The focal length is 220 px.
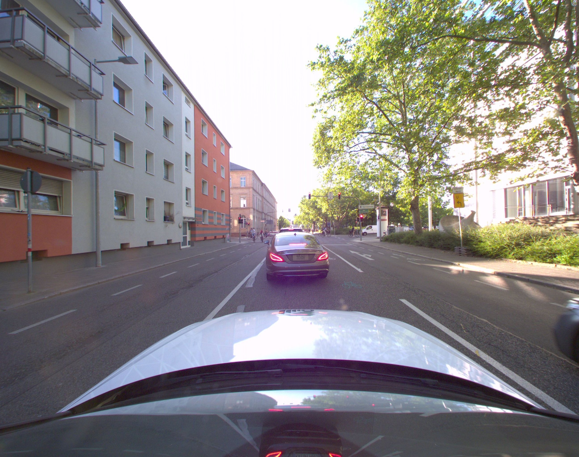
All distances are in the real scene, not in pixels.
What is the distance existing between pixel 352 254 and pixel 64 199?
1342 cm

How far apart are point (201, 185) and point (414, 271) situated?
18106mm

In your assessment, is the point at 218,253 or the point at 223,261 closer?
the point at 223,261

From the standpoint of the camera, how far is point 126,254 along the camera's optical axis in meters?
11.1

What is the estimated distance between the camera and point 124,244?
11.1m

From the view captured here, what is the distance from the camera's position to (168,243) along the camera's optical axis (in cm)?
1479

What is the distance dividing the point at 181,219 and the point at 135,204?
4553 millimetres

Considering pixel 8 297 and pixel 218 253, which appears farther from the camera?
pixel 218 253

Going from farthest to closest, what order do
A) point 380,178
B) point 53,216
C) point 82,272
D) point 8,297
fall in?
point 380,178, point 82,272, point 53,216, point 8,297

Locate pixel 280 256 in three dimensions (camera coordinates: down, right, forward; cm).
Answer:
(77, -35, 585)

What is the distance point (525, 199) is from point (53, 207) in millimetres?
33864

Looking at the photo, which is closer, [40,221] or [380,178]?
[40,221]

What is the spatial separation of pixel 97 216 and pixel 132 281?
13.9ft

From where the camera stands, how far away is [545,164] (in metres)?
8.47

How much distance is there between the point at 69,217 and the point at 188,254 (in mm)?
6590

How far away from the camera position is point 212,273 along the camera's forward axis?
794cm

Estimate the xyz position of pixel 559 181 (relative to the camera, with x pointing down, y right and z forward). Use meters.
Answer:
(-1.58, 9.26, 7.55)

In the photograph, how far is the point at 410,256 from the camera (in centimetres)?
1189

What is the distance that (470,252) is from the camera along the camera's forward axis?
10.7 meters

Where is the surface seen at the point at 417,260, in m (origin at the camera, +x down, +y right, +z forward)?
(1.57, 5.92, 10.31)

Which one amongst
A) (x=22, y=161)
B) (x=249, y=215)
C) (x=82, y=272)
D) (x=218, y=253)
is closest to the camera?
(x=22, y=161)

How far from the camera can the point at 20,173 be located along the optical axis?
6.96 metres

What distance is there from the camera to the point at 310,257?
5.86 metres
